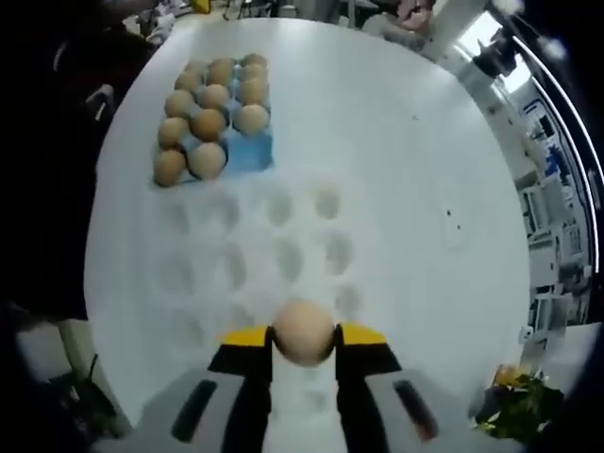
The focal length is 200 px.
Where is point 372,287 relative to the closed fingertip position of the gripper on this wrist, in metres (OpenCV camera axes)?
(0.066, 0.007, 0.084)

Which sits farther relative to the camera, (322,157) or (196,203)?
(322,157)

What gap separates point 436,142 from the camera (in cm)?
29.8

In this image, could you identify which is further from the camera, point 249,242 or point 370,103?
point 370,103

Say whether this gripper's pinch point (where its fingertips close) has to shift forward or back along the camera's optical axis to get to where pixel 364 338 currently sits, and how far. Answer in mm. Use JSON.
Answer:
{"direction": "back", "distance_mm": 44}

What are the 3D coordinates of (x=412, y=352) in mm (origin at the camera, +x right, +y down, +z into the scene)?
(148, 163, 206)

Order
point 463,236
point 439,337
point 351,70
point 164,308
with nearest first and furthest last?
point 164,308 < point 439,337 < point 463,236 < point 351,70

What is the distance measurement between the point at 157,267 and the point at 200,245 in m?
0.05

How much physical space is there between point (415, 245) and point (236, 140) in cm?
25.4

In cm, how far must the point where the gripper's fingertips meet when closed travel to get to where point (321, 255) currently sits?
6.7

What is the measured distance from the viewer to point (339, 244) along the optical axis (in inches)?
7.55

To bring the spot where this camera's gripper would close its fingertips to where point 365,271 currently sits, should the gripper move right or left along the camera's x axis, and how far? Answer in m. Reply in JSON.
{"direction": "right", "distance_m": 0.055}

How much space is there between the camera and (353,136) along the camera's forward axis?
0.820 feet

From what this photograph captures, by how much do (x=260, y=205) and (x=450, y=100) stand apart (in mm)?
665

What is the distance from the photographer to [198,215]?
6.57 inches

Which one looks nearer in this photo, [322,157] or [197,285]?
[197,285]

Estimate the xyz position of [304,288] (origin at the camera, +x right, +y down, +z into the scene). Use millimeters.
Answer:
(0, 50, 175)

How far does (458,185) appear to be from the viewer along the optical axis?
0.941 feet

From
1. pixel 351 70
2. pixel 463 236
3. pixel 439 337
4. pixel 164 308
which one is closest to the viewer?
pixel 164 308

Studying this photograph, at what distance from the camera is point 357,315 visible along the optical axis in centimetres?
19.5

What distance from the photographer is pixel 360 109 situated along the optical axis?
0.27 m

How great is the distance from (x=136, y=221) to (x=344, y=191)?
24.4 centimetres

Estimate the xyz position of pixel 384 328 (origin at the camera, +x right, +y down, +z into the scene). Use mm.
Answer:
(96, 115, 205)

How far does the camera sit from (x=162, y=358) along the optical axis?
14.7 cm

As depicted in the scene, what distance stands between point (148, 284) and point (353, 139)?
12.09 inches

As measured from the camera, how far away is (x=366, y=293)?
8.10 inches

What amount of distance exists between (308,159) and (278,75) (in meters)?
0.18
